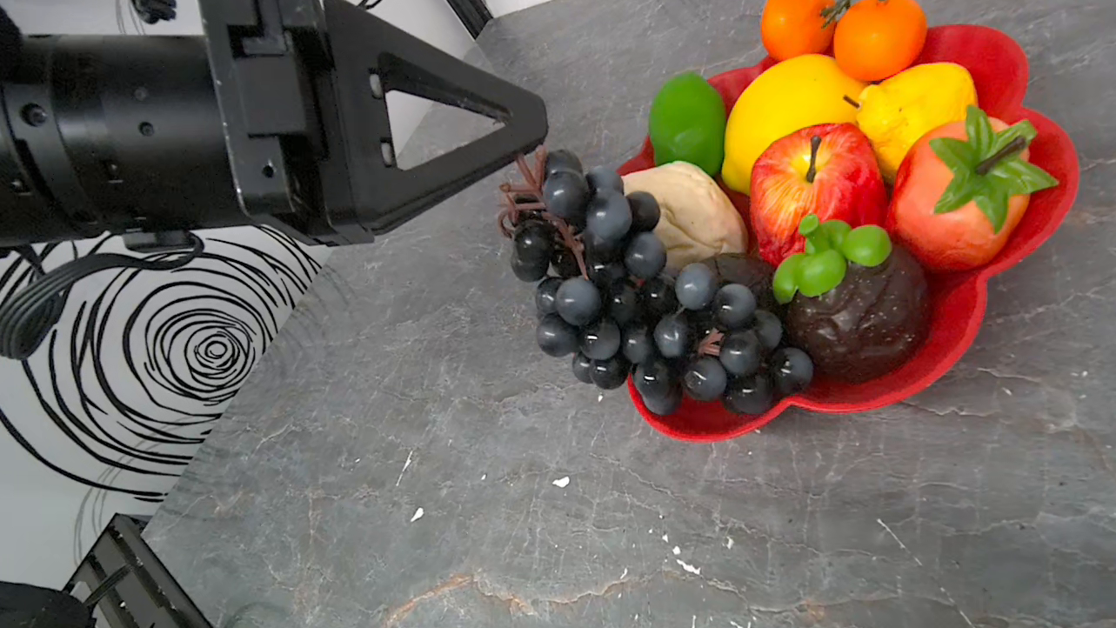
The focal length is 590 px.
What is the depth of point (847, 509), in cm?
26.0
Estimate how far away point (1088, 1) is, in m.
0.33
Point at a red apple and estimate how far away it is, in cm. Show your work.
Pixel: (813, 171)
Edge pixels: (749, 212), (876, 164)
Size in pixels = √((876 − 749)² + (212 − 164)²) = 136 px
Real size ≈ 6.1 cm
Depth = focal length × real size ÷ size in pixels = 590 × 6.1 ÷ 136 = 26.5 cm
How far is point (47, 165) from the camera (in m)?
0.17
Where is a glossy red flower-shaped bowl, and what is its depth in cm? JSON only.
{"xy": [981, 48], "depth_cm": 28.6}
